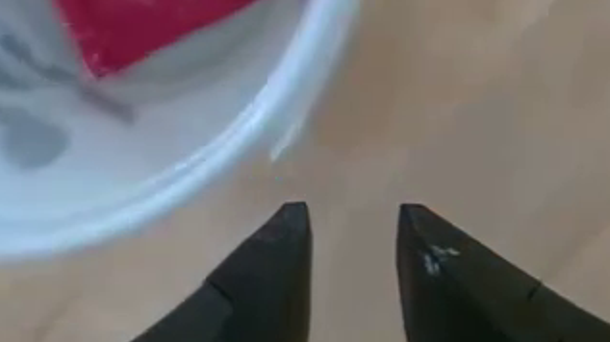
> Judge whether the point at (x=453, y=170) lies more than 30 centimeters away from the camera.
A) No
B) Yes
A)
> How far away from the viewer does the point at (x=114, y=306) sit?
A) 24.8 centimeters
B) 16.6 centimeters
A)
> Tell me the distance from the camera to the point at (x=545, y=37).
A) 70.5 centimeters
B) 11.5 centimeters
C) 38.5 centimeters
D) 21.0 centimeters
D)
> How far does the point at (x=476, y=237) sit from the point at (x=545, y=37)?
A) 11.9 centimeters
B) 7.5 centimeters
B)
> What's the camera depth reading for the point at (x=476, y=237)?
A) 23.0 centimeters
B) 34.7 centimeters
A)
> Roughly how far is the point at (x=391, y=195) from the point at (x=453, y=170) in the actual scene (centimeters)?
2.4 centimeters.
